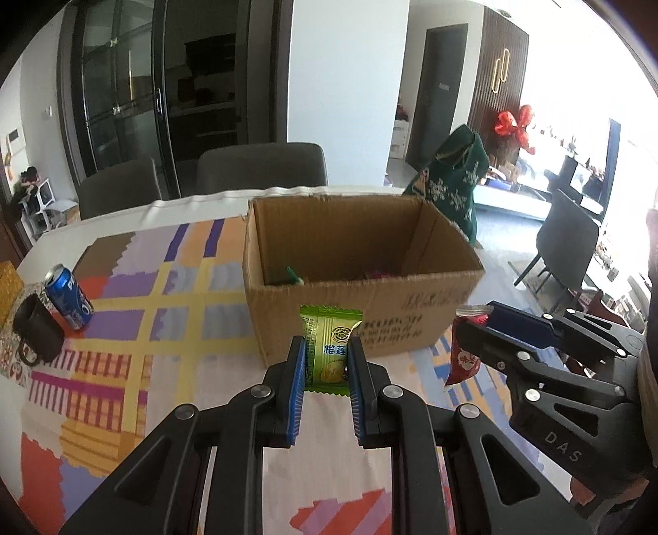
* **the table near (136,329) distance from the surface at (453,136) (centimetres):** 63.5
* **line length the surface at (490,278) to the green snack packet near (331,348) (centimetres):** 46.5
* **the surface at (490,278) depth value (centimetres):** 43.6
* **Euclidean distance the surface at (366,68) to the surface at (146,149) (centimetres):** 255.0
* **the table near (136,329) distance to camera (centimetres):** 30.1
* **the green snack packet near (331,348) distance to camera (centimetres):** 11.2
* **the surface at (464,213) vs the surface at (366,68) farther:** surface at (366,68)
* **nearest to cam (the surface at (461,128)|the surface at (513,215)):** surface at (461,128)
